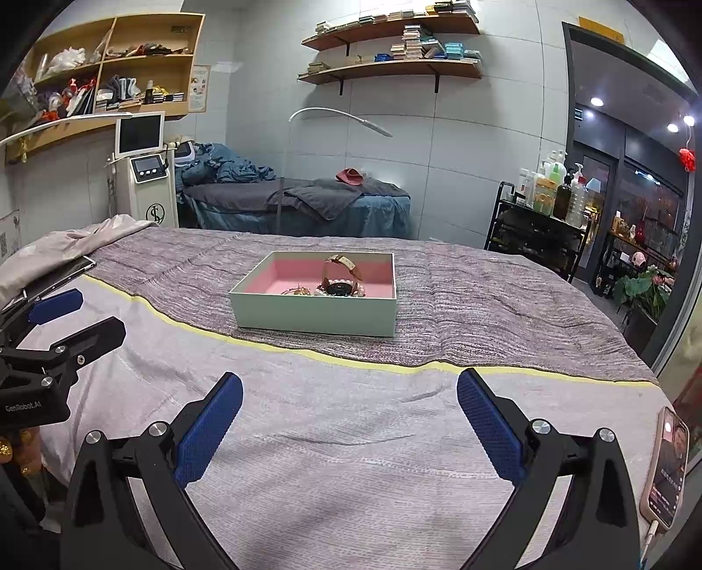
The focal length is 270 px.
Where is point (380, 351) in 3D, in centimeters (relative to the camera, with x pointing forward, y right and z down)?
(27.6, 3.1, 5.9)

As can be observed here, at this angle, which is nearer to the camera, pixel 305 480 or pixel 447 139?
pixel 305 480

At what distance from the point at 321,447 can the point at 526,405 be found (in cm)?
17.5

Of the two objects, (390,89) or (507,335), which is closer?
(507,335)

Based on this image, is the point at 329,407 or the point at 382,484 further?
the point at 329,407

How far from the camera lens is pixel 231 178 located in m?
1.682

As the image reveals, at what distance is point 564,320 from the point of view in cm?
34.4

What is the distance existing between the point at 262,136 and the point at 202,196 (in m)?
0.912

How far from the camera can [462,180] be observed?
1236 mm

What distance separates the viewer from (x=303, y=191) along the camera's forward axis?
103.0 centimetres

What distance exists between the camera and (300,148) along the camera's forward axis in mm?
1803

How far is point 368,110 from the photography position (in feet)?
4.528

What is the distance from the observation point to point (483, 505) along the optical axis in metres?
0.119

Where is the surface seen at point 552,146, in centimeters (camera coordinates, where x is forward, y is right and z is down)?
(86.1, 96.1, -70.8)

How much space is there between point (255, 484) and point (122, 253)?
686 millimetres

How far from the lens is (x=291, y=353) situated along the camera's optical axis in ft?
0.893

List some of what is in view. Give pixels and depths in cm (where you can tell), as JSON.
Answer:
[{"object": "smartphone", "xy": [664, 467]}, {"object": "pale sheet", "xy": [351, 439], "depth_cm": 17.6}]

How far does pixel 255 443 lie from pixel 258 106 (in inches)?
104.21
